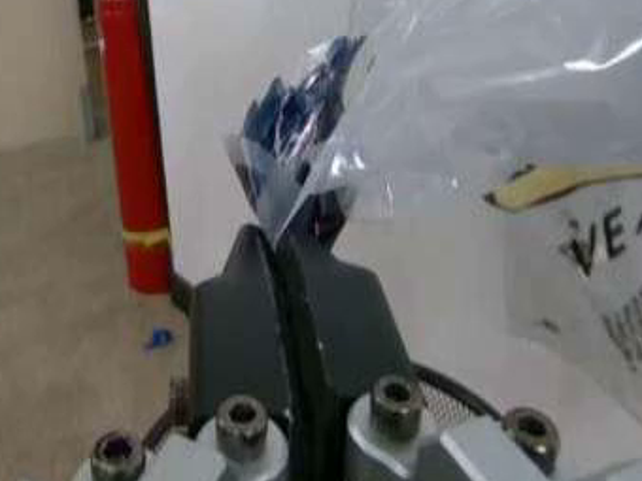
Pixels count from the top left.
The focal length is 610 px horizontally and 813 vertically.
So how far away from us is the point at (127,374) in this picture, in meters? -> 0.913 m
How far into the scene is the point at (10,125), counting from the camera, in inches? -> 75.0 in
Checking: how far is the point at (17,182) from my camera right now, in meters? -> 1.639 m
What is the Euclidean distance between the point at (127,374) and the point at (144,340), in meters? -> 0.079 m
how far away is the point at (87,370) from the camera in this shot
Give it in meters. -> 0.917 m
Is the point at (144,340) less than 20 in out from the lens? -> No
